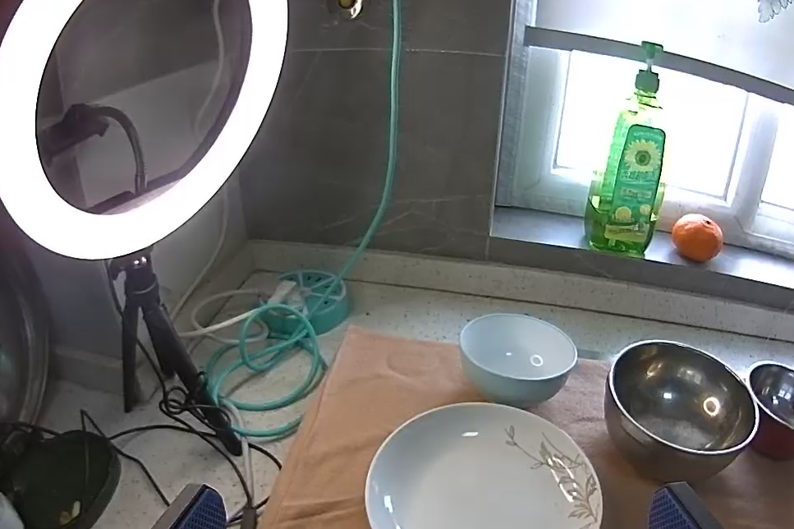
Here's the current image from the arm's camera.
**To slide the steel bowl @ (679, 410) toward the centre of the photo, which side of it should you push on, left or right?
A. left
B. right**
B

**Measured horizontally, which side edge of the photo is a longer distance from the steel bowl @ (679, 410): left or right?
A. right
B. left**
B

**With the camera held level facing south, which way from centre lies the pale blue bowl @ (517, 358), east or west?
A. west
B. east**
A

